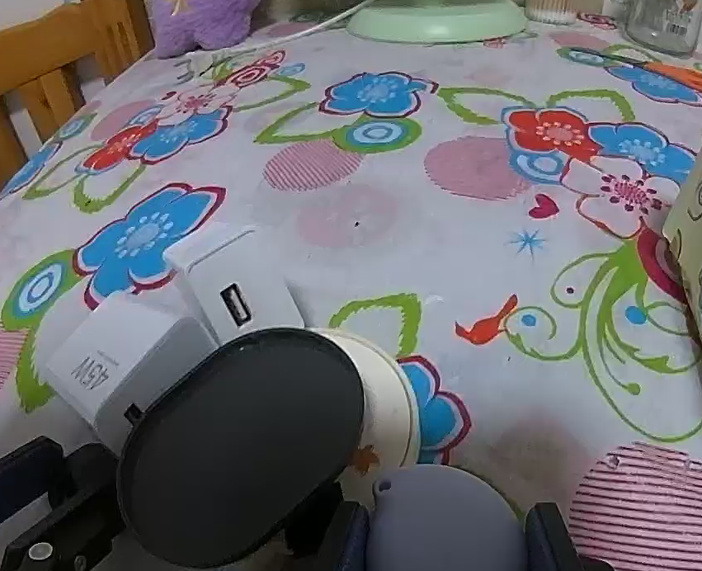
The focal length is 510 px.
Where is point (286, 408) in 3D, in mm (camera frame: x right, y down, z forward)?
(-17, 30, 125)

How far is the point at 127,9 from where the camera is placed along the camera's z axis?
531 millimetres

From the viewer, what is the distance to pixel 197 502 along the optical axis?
11.0 centimetres

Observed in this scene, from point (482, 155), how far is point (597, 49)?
0.250 metres

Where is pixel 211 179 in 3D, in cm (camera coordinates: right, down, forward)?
(-7.9, -6.2, 27.7)

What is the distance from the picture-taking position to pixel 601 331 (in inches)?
6.46

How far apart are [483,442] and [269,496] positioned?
0.218 feet

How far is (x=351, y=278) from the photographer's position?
0.654 feet

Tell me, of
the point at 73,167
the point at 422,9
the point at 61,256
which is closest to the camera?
the point at 61,256

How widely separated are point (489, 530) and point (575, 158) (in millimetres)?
211

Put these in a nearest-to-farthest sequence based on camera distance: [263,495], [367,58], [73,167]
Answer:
[263,495], [73,167], [367,58]

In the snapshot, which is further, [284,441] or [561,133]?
[561,133]

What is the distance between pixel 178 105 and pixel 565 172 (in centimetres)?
30.2

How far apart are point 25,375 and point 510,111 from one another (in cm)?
29.9

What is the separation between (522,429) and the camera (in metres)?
0.142

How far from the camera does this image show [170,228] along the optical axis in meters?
0.249

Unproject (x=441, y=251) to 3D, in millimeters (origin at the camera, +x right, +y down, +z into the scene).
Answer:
(36, -14, 204)

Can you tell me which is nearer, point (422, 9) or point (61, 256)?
point (61, 256)

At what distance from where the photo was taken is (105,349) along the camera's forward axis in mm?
150

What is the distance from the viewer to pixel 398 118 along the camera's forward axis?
299 mm

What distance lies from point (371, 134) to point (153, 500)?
0.757 feet

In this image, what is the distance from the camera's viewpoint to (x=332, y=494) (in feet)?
0.400

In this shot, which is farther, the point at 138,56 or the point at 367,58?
the point at 138,56
